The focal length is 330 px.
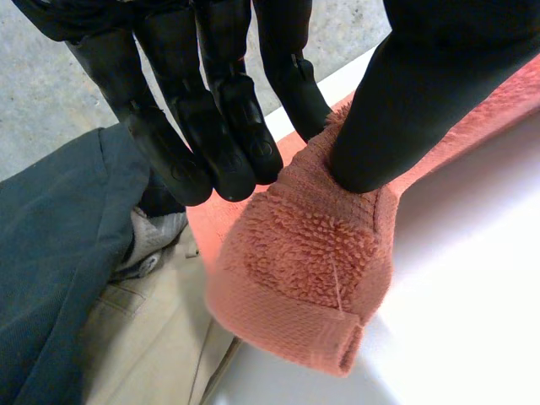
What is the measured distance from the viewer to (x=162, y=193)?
0.928 ft

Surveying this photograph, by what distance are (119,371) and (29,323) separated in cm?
5.3

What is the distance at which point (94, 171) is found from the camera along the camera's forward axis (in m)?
0.24

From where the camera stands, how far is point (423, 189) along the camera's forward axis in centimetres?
22.5

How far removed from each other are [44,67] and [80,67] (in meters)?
0.05

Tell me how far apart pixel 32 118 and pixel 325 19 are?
51.1cm

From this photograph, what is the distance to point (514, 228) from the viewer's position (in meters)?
0.18

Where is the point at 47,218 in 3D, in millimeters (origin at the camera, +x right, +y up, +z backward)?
(-141, -9, -207)

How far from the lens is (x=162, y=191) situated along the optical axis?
11.09 inches

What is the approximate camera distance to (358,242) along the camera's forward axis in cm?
10.7

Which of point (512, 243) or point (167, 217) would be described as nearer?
point (512, 243)

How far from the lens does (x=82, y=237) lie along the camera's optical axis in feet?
0.64

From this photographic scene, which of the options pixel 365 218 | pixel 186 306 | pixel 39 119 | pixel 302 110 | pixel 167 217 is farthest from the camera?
pixel 39 119

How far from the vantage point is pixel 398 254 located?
195mm

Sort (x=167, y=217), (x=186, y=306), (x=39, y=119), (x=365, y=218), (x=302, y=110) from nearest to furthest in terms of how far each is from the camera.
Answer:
(x=365, y=218)
(x=302, y=110)
(x=186, y=306)
(x=167, y=217)
(x=39, y=119)

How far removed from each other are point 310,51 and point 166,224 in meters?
0.48

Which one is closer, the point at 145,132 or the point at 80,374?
the point at 145,132

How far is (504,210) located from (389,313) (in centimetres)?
9.5

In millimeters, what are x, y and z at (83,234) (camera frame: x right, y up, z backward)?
(-112, -18, -196)

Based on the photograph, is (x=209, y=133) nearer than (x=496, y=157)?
Yes

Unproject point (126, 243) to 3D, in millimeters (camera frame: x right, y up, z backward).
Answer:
(-88, -23, -202)

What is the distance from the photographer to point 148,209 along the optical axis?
0.919ft

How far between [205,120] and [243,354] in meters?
0.14
